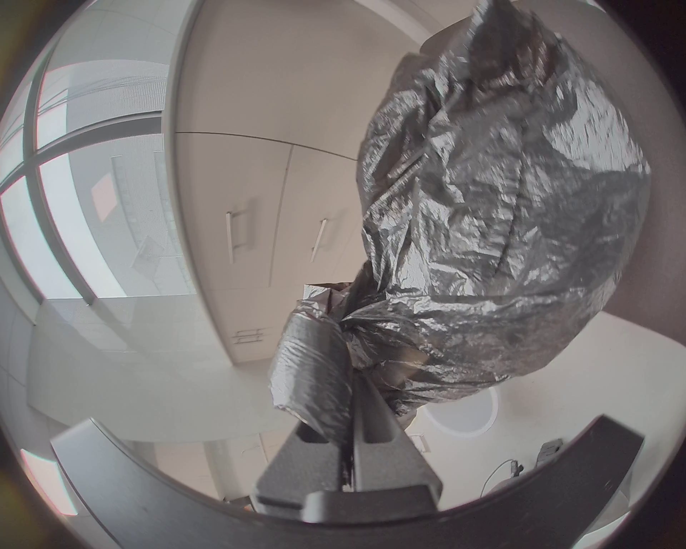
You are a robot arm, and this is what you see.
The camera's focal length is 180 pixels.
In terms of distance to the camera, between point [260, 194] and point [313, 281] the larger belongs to point [313, 281].
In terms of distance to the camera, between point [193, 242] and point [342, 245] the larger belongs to point [342, 245].
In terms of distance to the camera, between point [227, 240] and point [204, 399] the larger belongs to point [204, 399].
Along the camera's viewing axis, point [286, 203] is 0.398 m out.
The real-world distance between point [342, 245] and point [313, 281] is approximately 0.184 m.
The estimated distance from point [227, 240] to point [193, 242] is 0.087 m.
